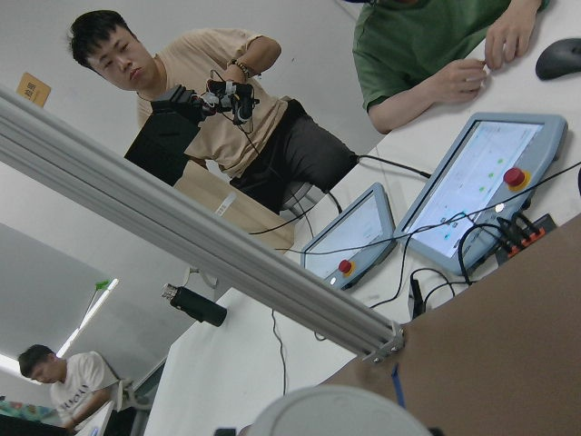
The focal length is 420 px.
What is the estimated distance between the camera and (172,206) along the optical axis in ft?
1.433

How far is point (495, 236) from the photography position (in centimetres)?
60.2

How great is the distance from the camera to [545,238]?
486 mm

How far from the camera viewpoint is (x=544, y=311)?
1.454 ft

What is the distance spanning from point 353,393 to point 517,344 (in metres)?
0.340

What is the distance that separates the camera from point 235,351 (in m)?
1.235

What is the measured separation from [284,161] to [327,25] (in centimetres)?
97.6

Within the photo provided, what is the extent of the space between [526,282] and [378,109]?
2.572 ft

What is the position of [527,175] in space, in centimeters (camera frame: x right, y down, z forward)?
(36.5, -6.3, 64.9)

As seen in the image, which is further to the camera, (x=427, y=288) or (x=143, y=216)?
(x=427, y=288)

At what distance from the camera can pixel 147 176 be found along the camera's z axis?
0.437m

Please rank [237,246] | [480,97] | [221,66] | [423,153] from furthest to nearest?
[221,66] → [423,153] → [480,97] → [237,246]

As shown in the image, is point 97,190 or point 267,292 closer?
point 97,190

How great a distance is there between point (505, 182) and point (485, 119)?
0.196m

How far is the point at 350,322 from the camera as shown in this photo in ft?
1.781

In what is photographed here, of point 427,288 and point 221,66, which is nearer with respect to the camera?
point 427,288

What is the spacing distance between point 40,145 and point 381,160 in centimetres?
81.3

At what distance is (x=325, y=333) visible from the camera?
554mm

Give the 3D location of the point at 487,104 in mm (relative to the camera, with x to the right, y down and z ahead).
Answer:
(408, -232, 871)

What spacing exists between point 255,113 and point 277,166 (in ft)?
0.720

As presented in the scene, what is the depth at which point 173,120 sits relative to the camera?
1.065 m

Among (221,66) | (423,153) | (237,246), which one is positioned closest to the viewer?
(237,246)

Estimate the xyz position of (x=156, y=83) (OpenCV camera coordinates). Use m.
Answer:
(-0.487, -0.482, 1.515)
